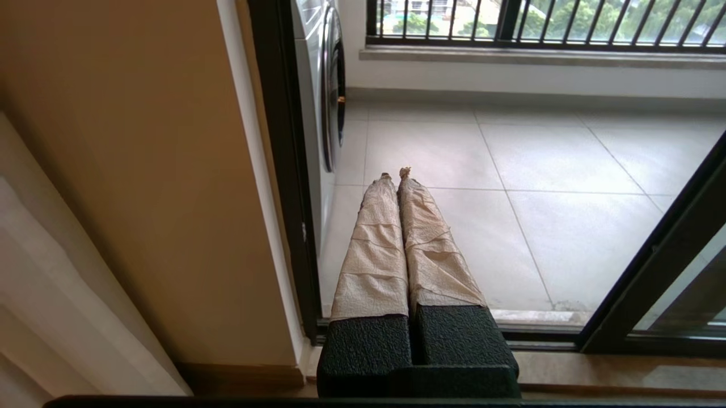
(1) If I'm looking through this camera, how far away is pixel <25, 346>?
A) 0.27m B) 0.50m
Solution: B) 0.50m
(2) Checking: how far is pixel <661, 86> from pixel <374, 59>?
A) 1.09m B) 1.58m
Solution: B) 1.58m
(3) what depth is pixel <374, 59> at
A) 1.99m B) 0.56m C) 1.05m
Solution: A) 1.99m
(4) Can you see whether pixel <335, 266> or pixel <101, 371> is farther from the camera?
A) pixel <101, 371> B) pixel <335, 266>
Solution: B) pixel <335, 266>
